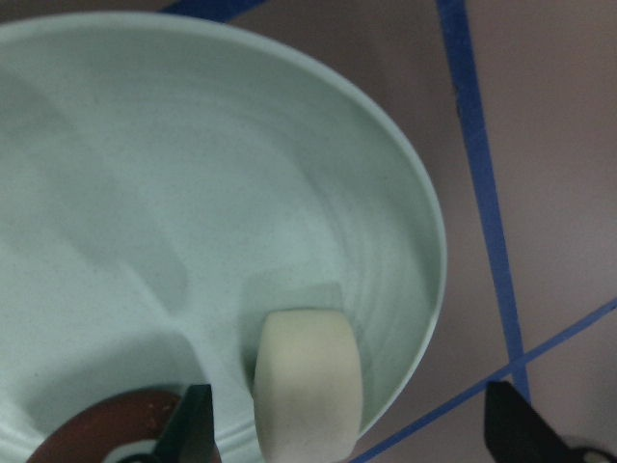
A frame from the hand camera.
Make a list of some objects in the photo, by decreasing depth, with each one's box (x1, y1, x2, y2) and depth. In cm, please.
1. dark red object: [26, 390, 180, 463]; 15.6 cm
2. white bowl: [0, 14, 445, 463]; 13.9 cm

